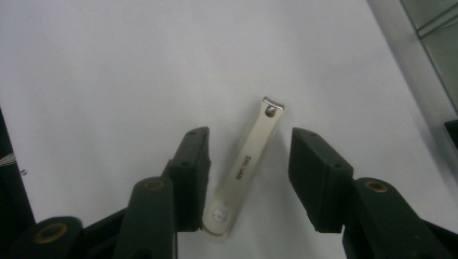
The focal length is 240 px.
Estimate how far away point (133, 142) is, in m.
0.12
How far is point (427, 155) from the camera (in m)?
0.12
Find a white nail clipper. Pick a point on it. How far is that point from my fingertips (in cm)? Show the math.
Where the fingertips would meet: at (247, 143), depth ≈ 11.2 cm
White nail clipper: at (223, 207), depth ≈ 10.7 cm
Ahead = object depth - fingertip depth = 10.7 - 11.2 = -0.5 cm
Right of the fingertips ≈ -1.1 cm
Down from the fingertips ≈ 2.9 cm
Straight-line distance = √(ahead² + right² + down²) = √((-0.5)² + (-1.1)² + 2.9²) = 3.1 cm
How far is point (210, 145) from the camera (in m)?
0.12
